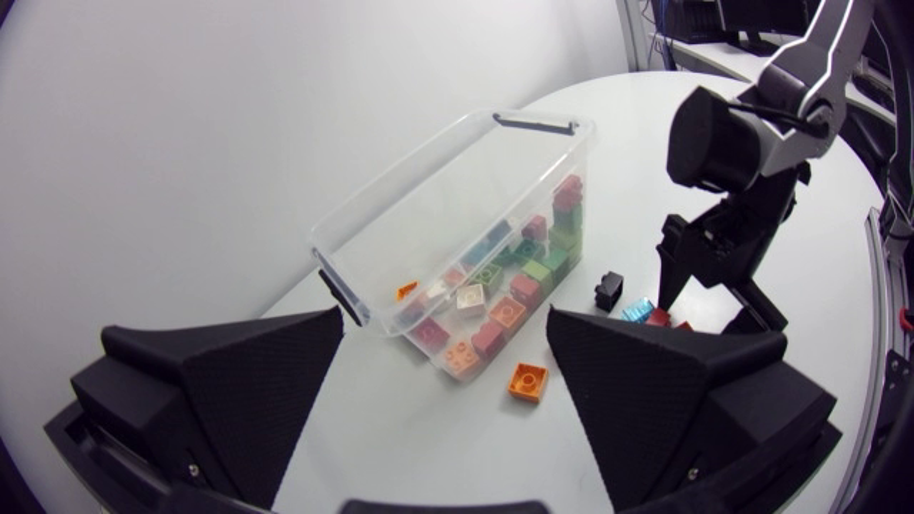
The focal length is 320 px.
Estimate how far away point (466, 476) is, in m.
0.245
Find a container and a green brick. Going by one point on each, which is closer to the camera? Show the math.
Container: pixel (426, 230), depth ≈ 40.8 cm
Green brick: pixel (534, 270), depth ≈ 31.7 cm
Depths: 31.7 < 40.8
Closer: green brick
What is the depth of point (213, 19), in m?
0.342
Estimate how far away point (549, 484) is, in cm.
21.3
